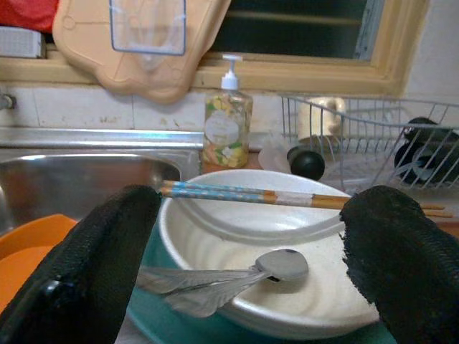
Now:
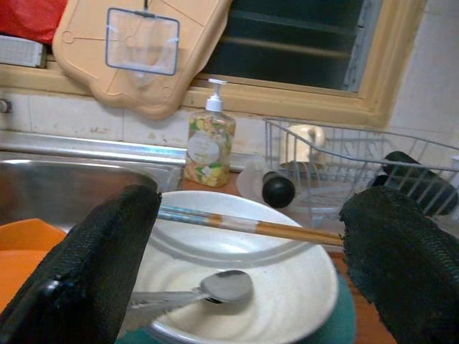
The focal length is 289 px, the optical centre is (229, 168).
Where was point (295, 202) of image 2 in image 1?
[325, 176]
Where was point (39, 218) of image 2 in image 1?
[61, 213]
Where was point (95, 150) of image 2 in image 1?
[108, 140]
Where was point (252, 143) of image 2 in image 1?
[266, 121]
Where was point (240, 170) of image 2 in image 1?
[258, 150]
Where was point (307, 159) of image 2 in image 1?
[329, 132]
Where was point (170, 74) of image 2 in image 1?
[179, 54]
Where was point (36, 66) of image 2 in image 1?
[37, 56]
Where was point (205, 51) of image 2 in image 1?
[212, 27]
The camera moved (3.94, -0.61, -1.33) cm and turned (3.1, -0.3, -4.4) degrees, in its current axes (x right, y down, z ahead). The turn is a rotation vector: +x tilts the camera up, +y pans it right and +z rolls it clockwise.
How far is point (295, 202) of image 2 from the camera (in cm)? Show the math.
Same point in image 1: (325, 176)
Lens distortion: small
Corrected for the turn = (325, 176) rotated by (-3.1, 0.3, 4.4) degrees = (326, 199)
Disparity in x = 326 − 295 = 31 px
Pixels from centre = 326 − 229 = 97 px
Depth = (focal length × move right − pixels from centre × move ahead) ÷ disparity = (289 × 3.94 − 97 × (-1.33)) ÷ 31 = (1138.66 − (-129.01)) ÷ 31 = 1267.67 ÷ 31 = 40.9 cm
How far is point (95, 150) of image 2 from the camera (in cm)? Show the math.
Same point in image 1: (108, 140)
Lens distortion: small
Corrected for the turn = (108, 140) rotated by (-3.1, 0.3, 4.4) degrees = (112, 147)
Disparity in x = 112 − 95 = 17 px
Pixels from centre = 112 − 229 = -117 px
Depth = (focal length × move right − pixels from centre × move ahead) ÷ disparity = (289 × 3.94 − (-117) × (-1.33)) ÷ 17 = (1138.66 − 155.61) ÷ 17 = 983.05 ÷ 17 = 57.8 cm
